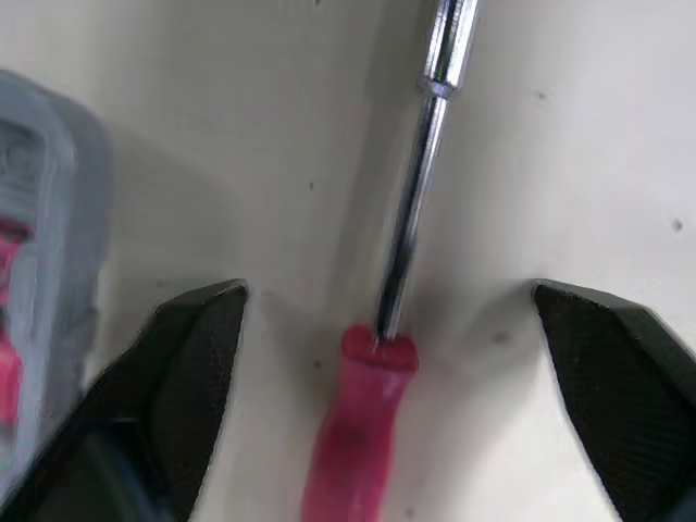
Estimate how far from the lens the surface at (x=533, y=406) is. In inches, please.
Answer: 4.0 in
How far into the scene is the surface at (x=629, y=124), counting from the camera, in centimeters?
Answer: 8.8 cm
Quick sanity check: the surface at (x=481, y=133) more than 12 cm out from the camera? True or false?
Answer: false
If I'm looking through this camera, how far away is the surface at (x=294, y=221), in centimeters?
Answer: 9.7 cm
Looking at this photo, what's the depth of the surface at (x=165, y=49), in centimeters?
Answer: 9.0 cm
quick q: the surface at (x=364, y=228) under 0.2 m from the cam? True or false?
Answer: true
